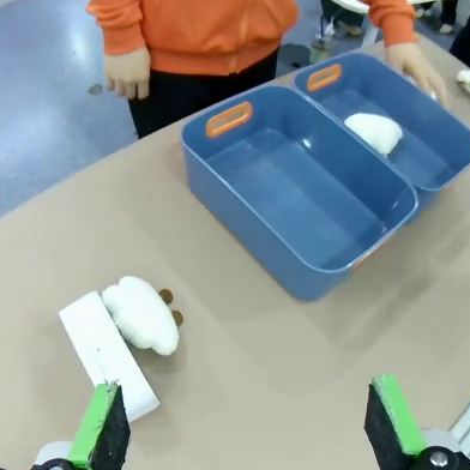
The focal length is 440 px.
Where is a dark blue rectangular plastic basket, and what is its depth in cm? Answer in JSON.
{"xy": [302, 193], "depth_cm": 61.3}
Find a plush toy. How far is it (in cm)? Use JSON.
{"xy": [145, 321], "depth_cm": 45.4}
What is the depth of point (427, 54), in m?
0.88
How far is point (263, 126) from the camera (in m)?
0.65
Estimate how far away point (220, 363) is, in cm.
49.0
